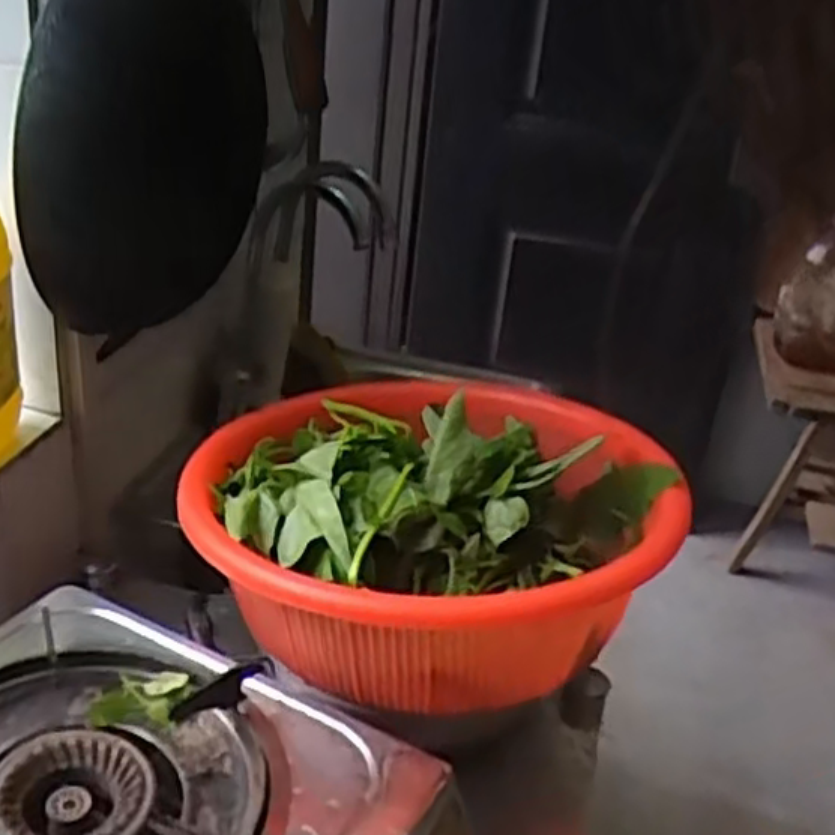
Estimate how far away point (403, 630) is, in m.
0.687
